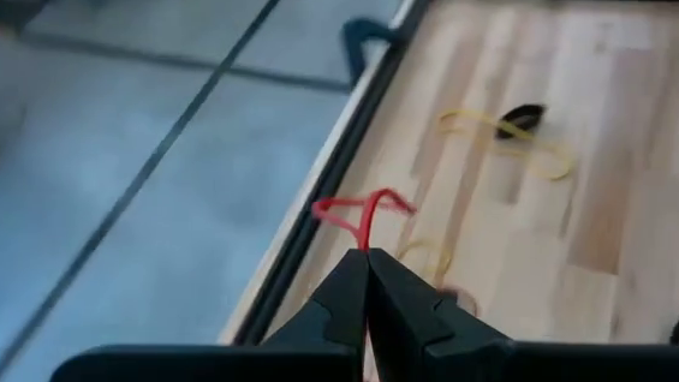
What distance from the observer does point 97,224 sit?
1.722m

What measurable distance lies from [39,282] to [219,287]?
869 mm

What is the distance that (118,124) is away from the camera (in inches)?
81.85

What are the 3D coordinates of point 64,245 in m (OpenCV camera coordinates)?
(-1.229, 0.245, 1.695)

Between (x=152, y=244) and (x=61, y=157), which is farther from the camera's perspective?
(x=61, y=157)

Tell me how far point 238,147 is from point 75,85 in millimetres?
1401

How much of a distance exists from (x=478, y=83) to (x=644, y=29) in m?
0.198

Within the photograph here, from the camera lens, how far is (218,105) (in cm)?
197.0

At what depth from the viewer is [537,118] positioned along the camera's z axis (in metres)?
0.424

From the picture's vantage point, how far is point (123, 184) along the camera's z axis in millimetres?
1818

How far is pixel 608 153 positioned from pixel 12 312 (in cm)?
207.1

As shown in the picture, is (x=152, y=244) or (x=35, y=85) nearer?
(x=152, y=244)

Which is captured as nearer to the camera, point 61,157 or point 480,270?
point 480,270

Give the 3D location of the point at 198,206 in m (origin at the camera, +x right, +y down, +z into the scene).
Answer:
(-0.599, 0.065, 1.642)

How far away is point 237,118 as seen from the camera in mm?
1886

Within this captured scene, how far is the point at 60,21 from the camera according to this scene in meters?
2.890

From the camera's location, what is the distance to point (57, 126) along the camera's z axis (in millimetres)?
2194

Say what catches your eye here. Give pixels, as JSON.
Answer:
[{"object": "reddish-orange rubber band", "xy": [361, 212]}]
